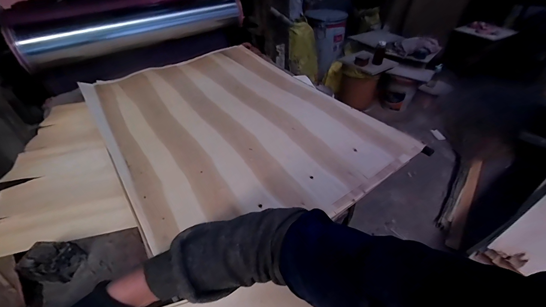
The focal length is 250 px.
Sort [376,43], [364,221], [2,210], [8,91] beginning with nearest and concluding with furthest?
1. [2,210]
2. [8,91]
3. [364,221]
4. [376,43]

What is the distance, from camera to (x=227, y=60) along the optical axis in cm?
142.7

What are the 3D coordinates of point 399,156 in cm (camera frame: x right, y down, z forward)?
(45.1, 1.0, 90.4)

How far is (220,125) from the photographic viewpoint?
3.323 feet

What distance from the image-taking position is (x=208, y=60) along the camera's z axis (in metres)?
1.478

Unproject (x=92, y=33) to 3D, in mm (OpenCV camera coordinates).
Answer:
(-988, -658, 1384)

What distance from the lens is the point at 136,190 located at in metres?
0.755

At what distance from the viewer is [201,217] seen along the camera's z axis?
68.4 cm

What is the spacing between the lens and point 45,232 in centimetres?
70.7

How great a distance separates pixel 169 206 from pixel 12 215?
1.598ft

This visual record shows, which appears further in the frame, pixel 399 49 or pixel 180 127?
pixel 399 49

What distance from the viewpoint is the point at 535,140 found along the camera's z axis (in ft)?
5.584

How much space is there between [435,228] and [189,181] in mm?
1563

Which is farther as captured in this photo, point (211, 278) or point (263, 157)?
point (263, 157)

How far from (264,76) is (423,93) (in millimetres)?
1750

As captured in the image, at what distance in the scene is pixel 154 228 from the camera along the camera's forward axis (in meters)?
0.650

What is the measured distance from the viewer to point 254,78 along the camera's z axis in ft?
4.160

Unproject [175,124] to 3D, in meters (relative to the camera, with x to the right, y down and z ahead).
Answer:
(-0.394, -0.116, 1.020)

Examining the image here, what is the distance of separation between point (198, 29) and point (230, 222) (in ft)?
5.512

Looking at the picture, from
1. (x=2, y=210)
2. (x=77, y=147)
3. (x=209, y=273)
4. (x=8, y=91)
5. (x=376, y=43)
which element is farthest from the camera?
(x=376, y=43)

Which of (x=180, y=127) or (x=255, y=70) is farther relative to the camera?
(x=255, y=70)

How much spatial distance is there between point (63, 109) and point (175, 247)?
4.340 ft

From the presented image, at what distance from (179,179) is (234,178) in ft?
0.579
